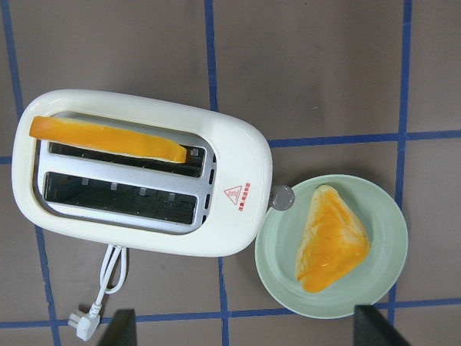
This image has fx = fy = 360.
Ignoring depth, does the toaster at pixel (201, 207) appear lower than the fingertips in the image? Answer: No.
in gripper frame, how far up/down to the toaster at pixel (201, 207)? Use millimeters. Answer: Move 21 mm up.
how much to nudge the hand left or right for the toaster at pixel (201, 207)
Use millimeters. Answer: Should be 25 mm left.
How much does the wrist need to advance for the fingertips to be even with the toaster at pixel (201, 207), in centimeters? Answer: 15.3 cm forward.
